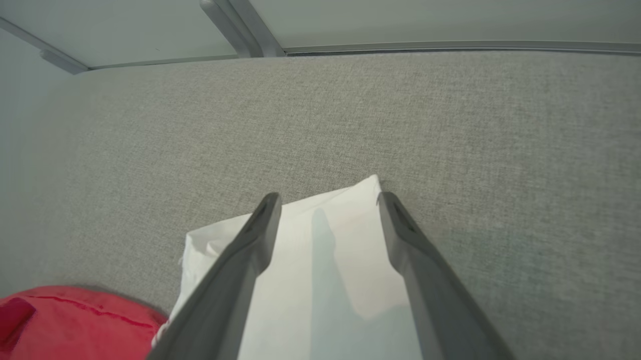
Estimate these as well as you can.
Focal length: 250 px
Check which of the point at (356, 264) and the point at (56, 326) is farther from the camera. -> the point at (56, 326)
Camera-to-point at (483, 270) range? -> approximately 0.106 m
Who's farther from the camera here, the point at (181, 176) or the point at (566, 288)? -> the point at (181, 176)
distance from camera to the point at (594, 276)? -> approximately 0.093 m
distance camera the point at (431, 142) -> approximately 0.134 m
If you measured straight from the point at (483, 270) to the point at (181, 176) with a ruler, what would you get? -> approximately 0.197 m
